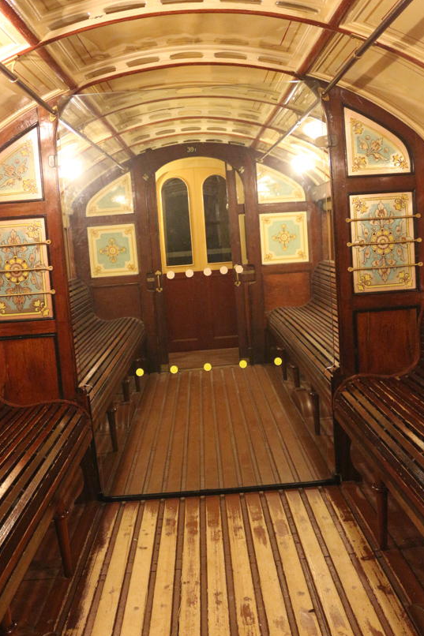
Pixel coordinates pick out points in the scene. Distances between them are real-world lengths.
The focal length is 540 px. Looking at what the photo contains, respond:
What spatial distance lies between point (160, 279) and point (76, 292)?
1.66 m

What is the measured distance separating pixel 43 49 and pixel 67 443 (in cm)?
241

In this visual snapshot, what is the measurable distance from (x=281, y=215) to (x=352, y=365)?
3.21m

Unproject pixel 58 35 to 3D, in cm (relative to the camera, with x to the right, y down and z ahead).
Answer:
(-86, -159, 301)

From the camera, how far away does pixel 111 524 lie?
12.4ft

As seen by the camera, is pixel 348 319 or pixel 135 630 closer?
pixel 135 630

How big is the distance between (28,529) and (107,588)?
800mm

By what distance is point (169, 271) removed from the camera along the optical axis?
21.0ft

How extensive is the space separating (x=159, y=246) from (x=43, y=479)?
12.7 ft

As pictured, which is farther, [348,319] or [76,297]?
[76,297]

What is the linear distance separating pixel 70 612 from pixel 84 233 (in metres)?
3.45

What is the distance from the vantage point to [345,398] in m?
3.93

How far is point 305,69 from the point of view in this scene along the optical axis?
12.6 ft

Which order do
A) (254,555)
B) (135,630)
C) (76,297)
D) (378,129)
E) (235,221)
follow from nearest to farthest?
(135,630)
(254,555)
(378,129)
(76,297)
(235,221)

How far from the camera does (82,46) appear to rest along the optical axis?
3.36m

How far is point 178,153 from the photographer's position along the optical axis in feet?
20.7

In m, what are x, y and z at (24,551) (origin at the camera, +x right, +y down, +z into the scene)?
(-0.87, 1.08, 2.52)

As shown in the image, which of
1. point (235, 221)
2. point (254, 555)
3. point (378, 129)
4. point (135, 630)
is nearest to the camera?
point (135, 630)

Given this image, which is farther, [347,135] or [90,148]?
[90,148]

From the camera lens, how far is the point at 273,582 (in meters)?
3.05

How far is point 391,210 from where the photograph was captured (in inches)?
157

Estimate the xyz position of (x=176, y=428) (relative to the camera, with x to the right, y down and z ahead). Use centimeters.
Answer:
(-35, 108, 532)

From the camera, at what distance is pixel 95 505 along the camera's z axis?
4048 mm
